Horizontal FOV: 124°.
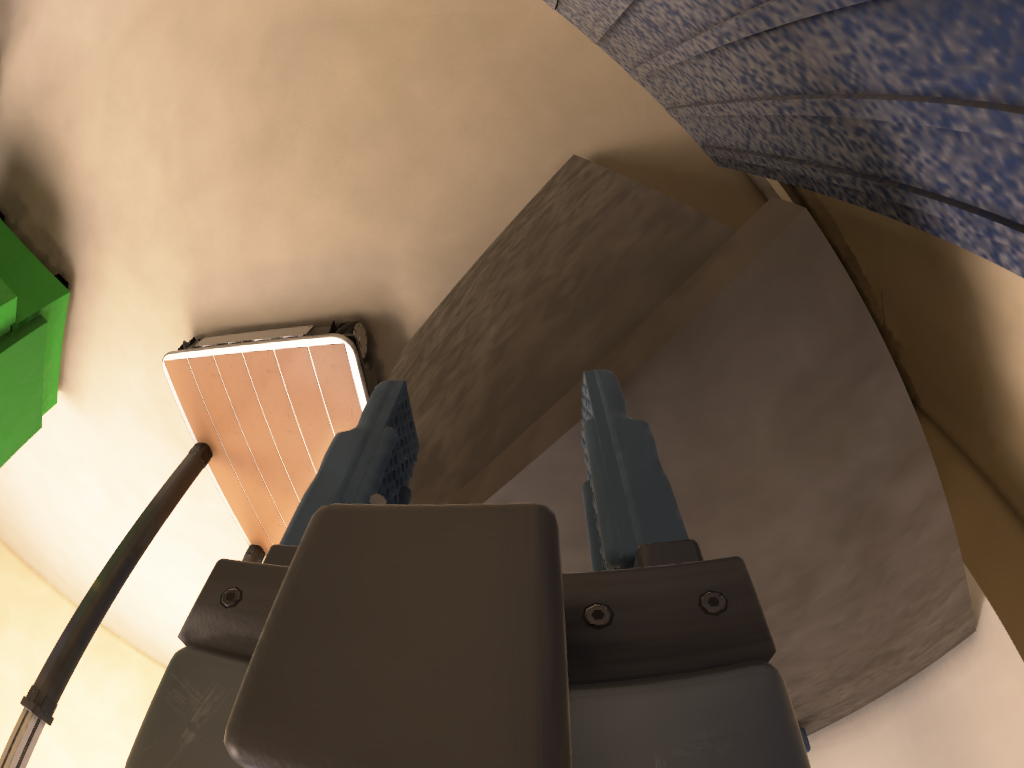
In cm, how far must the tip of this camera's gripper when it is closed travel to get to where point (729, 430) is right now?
9.5

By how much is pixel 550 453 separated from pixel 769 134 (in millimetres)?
406

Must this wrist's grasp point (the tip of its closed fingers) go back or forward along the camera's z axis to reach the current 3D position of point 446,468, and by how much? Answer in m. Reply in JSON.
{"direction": "forward", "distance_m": 0.153}

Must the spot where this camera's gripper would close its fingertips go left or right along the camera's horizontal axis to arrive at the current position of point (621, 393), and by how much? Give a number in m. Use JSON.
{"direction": "right", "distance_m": 0.037}

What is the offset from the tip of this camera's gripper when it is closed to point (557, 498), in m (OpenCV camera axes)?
(0.024, 0.039, 0.037)

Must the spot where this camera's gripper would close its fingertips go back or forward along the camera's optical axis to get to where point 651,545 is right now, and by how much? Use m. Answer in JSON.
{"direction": "back", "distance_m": 0.075}

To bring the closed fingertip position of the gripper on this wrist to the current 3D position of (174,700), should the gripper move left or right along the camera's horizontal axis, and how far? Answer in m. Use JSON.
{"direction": "left", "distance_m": 0.045}

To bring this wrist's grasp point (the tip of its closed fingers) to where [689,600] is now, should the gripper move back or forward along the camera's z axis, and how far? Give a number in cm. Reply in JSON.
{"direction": "back", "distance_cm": 9.5}

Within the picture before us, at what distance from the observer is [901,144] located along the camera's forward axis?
19.7 centimetres

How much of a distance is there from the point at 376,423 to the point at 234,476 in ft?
4.257

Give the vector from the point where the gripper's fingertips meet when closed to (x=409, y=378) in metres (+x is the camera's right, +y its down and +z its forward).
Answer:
(-0.147, -0.017, 0.534)

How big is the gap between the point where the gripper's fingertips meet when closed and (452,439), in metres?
0.188

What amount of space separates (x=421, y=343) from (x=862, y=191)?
27.84 inches

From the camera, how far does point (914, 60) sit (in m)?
0.131

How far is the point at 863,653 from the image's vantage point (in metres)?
0.302

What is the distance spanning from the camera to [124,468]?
4.540ft

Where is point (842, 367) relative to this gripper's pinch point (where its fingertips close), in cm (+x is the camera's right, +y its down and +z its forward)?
(13.9, -1.6, 0.2)

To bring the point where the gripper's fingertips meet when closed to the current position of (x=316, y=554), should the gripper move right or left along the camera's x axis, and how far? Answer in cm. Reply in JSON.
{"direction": "left", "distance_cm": 1.7}

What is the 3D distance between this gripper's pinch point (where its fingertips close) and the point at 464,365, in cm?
29.8

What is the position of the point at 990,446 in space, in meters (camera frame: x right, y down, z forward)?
(1.096, 0.143, 0.684)
